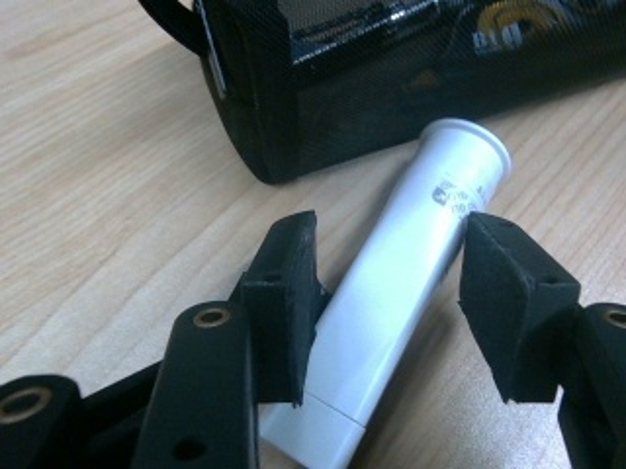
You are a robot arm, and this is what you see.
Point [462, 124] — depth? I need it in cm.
Around 10.7 cm.
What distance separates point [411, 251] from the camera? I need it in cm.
Point [411, 251] sits about 9.6 cm away.
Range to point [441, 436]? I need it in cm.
It's about 9.8 cm away.
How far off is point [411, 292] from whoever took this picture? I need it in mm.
Point [411, 292] sits about 93 mm away.
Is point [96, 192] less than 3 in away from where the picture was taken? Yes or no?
No
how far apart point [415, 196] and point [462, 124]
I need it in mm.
The distance is about 24 mm.
